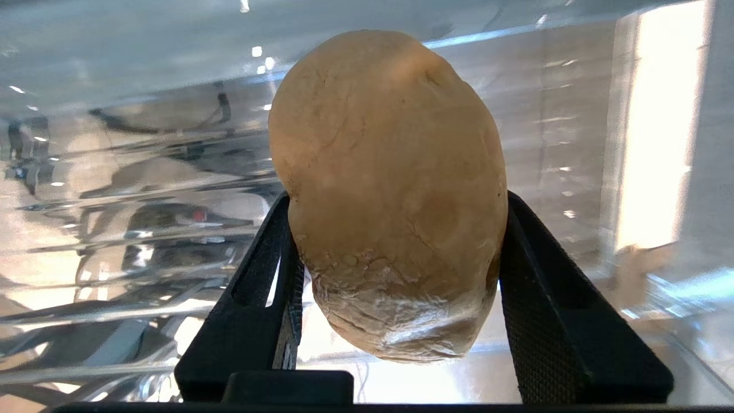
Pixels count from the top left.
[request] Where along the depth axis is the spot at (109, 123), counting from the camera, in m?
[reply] It's about 0.232 meters away.
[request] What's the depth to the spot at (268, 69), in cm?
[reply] Approximately 20.9 centimeters.
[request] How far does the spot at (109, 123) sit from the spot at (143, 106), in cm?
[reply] The distance is about 2.9 centimeters.
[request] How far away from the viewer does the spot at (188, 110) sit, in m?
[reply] Around 0.223 meters.
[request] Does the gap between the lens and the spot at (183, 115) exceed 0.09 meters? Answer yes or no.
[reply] yes
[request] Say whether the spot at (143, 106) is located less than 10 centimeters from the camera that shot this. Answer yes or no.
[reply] no
